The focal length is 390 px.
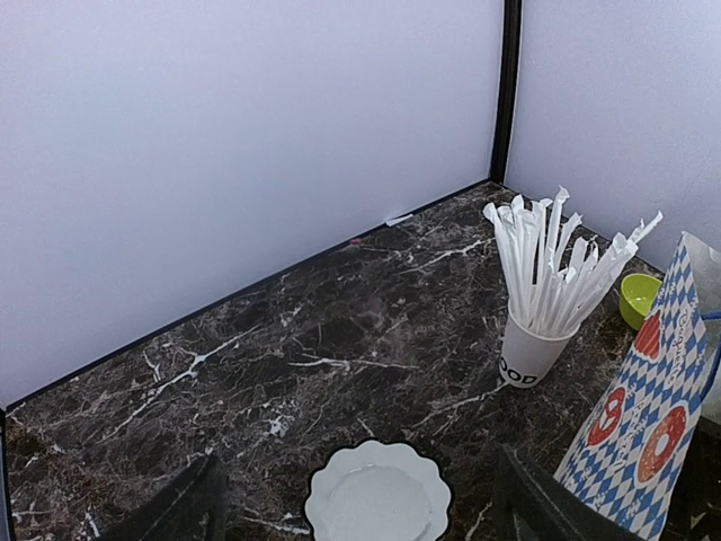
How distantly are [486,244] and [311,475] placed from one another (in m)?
0.501

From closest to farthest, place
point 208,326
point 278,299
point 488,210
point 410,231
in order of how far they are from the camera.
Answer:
point 488,210
point 208,326
point 278,299
point 410,231

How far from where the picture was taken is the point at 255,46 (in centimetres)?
45.4

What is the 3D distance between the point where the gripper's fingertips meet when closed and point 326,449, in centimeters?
34.3

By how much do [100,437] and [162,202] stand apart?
33.3 cm

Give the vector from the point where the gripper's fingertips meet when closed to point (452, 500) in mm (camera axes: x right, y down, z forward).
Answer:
(102, 182, 250)

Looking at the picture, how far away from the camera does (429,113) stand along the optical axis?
0.704m

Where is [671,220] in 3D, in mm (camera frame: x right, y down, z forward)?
(652, -104, 592)

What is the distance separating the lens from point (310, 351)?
1.692 feet

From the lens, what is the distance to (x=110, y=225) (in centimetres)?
45.3

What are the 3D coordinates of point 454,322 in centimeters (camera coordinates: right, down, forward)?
(14.9, 7.3, 54.0)

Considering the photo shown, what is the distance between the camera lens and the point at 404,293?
593 mm

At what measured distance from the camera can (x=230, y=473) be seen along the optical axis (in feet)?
1.238

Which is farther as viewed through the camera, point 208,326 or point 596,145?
point 596,145

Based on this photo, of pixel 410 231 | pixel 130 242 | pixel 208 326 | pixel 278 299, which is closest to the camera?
pixel 130 242

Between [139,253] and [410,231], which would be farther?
[410,231]

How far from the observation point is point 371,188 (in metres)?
0.710

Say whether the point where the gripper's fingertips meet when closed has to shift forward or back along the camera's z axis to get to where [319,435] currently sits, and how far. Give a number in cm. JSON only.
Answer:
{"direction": "forward", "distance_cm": 32.4}

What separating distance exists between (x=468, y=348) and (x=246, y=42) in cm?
51.3

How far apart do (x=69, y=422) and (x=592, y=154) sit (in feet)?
3.505

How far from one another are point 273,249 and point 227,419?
30.5cm

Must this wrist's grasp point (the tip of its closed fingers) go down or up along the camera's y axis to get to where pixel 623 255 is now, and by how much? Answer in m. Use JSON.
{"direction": "up", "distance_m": 0.069}

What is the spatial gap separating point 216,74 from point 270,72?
0.263 feet

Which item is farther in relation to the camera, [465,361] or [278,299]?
[278,299]

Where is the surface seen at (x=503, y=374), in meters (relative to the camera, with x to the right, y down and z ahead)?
(0.194, 0.131, 0.457)

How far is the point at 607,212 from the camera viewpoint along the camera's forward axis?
721 mm

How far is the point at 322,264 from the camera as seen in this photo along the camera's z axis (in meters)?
0.661
